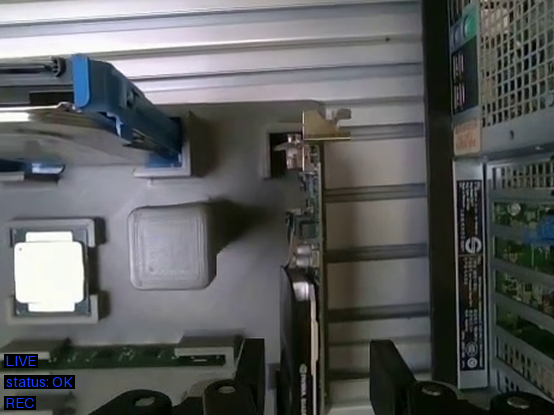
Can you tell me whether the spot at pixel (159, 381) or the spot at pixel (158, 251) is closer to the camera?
The spot at pixel (158, 251).
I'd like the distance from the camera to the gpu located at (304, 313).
8.9 in.
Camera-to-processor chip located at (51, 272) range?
11.2 in.
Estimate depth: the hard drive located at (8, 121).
6.1 in.
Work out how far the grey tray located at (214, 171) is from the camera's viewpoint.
11.9 in.
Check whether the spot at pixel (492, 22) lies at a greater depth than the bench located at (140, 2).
Nope.
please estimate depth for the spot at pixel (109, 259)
11.8 in.
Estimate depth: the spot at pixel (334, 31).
12.0 in.
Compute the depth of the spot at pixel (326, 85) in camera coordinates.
12.0 in.
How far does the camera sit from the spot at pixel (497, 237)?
10.8 in.
